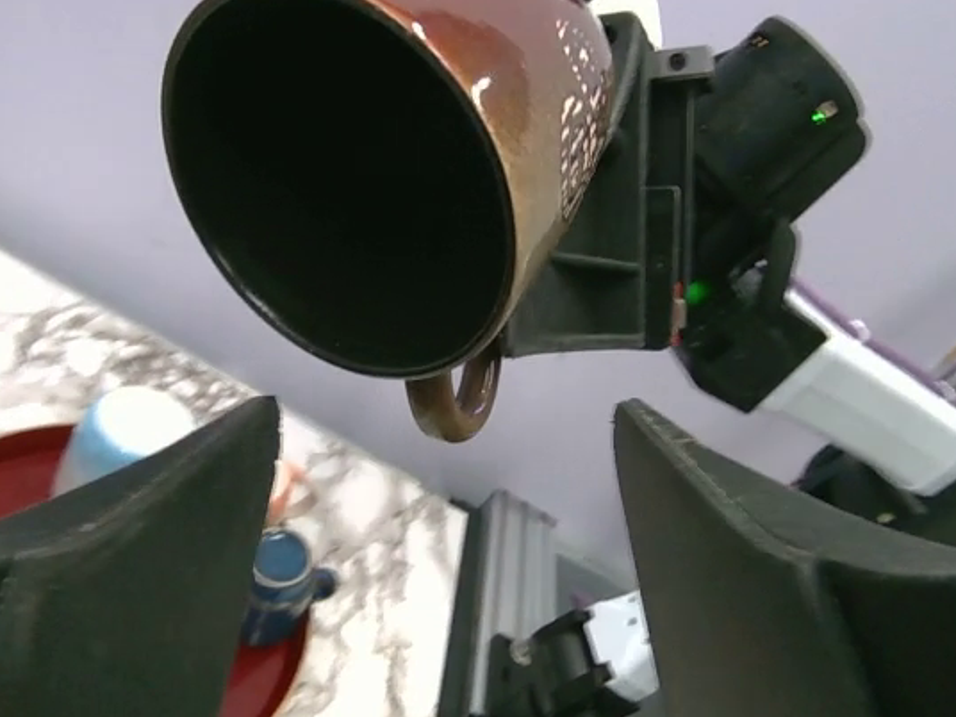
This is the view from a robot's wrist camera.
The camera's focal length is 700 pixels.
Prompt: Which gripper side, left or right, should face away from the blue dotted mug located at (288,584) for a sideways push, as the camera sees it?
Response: Right.

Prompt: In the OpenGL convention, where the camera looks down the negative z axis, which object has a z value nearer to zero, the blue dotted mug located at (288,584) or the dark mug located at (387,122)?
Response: The dark mug.

